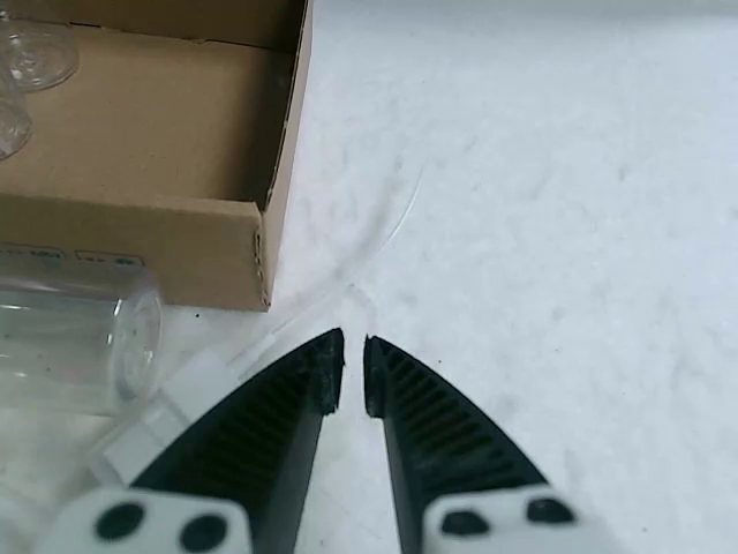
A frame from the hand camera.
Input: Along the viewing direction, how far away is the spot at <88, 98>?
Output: 225 mm
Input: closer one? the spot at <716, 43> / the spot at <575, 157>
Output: the spot at <575, 157>
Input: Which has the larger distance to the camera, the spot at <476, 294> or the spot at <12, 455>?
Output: the spot at <476, 294>
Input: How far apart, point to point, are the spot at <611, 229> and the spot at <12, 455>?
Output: 231 mm
